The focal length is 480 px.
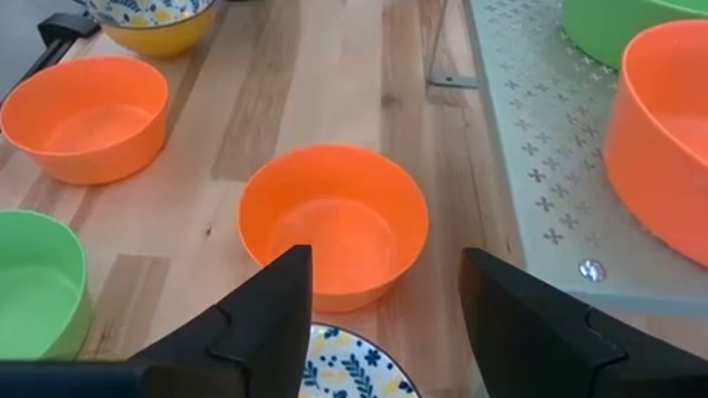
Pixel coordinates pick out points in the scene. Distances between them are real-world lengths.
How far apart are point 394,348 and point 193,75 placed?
323mm

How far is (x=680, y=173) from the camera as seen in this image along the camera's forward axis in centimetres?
15.1

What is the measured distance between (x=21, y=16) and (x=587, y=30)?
264.1cm

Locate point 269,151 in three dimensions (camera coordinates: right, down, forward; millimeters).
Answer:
(-70, -40, 397)

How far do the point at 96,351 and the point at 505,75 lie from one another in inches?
10.79

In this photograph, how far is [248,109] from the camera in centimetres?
43.2

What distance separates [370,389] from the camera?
24.0 cm

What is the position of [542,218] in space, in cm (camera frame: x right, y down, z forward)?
(7.3, 0.8, 19.0)

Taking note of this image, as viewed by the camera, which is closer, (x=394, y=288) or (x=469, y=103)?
(x=394, y=288)

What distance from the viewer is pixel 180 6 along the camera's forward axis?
49.8cm

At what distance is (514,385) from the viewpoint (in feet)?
0.270

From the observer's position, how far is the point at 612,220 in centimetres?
19.2

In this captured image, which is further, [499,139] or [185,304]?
[185,304]

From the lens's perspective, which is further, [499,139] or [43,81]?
[43,81]

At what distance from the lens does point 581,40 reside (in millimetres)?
253

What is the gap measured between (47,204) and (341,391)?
254 mm

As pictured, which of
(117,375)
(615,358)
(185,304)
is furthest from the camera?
(185,304)

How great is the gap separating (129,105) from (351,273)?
0.245m

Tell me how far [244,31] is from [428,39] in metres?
0.204

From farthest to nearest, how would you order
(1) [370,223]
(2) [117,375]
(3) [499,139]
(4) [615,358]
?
(1) [370,223], (3) [499,139], (4) [615,358], (2) [117,375]

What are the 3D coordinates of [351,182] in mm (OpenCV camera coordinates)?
(-2, -12, 349)

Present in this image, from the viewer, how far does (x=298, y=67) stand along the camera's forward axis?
0.481 m

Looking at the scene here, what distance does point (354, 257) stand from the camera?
329 mm
